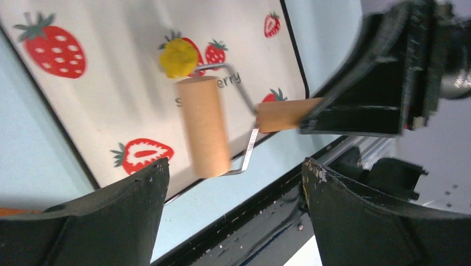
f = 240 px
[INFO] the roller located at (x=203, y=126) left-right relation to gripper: left
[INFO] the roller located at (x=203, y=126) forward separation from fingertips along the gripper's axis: 63 mm
